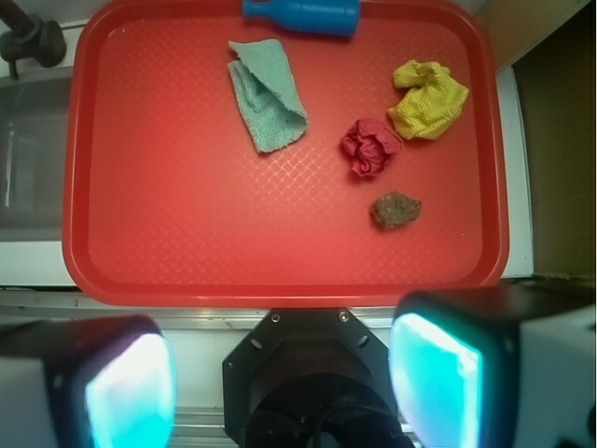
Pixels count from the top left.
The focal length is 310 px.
<question>Estimate depth: the tray at (187, 232). (Unit: centimeters) A rough figure will do.</question>
<answer>28 centimetres</answer>
<question>What's the length of the vector from point (591, 132) to the yellow cloth at (429, 99)? (Unit: centimeters) A rough figure will do.</question>
<answer>14 centimetres</answer>
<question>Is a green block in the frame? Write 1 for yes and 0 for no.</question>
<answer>0</answer>
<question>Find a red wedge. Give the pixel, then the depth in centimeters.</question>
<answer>No red wedge in view</answer>
